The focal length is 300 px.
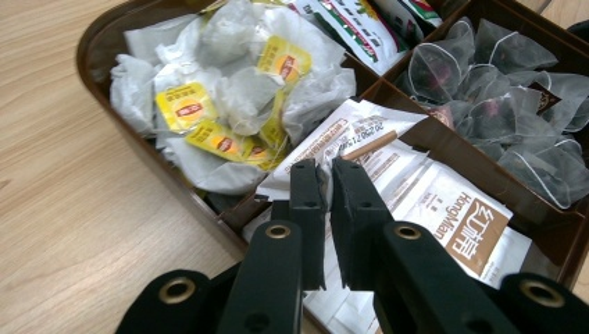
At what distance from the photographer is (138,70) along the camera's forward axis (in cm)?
17.5

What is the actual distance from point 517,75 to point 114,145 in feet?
0.881

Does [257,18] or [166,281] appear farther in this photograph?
[257,18]

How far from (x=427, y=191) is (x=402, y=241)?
115 millimetres

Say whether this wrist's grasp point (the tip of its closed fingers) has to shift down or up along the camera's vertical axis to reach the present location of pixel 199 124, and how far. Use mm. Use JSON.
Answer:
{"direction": "up", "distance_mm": 30}

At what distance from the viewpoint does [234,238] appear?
0.120 m

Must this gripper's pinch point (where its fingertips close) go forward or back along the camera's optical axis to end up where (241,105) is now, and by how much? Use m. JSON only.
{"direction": "forward", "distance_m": 0.040}

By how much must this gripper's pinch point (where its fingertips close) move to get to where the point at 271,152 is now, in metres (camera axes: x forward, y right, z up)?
(0.058, -0.023, 0.015)

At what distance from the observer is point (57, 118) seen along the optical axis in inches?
7.86

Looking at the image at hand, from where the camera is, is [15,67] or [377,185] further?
[15,67]

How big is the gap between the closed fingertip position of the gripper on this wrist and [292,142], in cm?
6.4

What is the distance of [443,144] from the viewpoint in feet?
0.583

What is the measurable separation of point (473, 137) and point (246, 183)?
145 mm

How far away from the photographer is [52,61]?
0.219 m

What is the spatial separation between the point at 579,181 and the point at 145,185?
256mm

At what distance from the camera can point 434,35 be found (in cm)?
20.7

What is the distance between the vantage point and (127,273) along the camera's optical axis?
16.4 centimetres

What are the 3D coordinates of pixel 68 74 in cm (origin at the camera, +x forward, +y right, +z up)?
(21.6, -16.3, 6.7)

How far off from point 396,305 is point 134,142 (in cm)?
12.8

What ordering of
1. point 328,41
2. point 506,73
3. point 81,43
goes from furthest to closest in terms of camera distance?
point 506,73, point 328,41, point 81,43

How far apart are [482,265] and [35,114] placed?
28.2cm

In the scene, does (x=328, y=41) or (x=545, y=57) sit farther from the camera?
(x=545, y=57)

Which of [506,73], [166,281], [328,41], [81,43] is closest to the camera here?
[166,281]

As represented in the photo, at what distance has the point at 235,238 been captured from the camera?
0.120 m

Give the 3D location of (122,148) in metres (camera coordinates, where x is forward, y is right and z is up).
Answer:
(0.196, -0.112, 0.012)

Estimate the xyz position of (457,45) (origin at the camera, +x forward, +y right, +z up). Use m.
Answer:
(0.205, 0.113, 0.083)

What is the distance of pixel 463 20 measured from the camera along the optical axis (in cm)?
23.0
